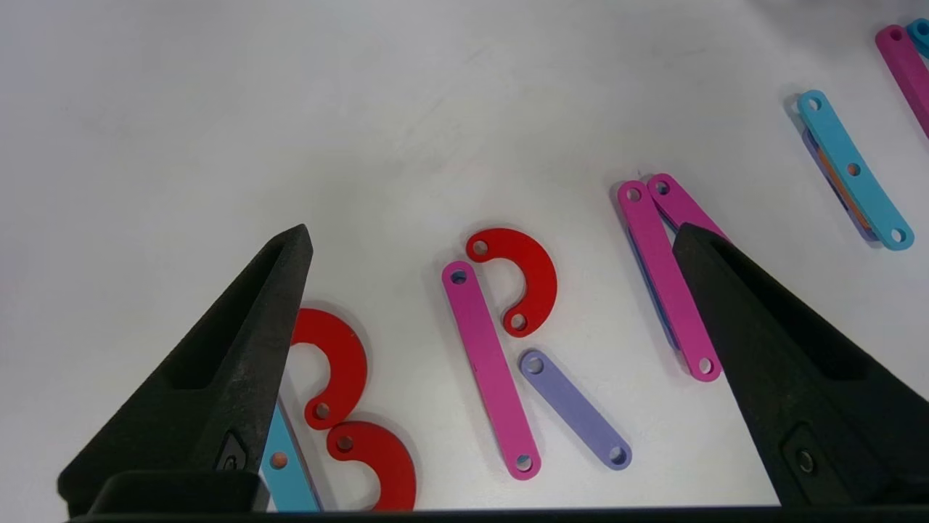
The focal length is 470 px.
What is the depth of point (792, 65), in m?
0.33
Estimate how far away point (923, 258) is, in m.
0.31
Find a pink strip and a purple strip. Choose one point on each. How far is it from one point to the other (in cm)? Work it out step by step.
Pink strip: pixel (489, 370), depth ≈ 27.1 cm
Purple strip: pixel (578, 410), depth ≈ 27.7 cm
Gap in the image plane ≈ 5.9 cm
Depth gap = 27.7 - 27.1 = 0.6 cm
Total distance = sqrt(gap in the image plane^2 + depth gap^2) = sqrt(5.9^2 + 0.6^2) = 5.9 cm
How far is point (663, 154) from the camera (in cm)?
31.1
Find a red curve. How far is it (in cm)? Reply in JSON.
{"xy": [542, 279], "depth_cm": 28.7}
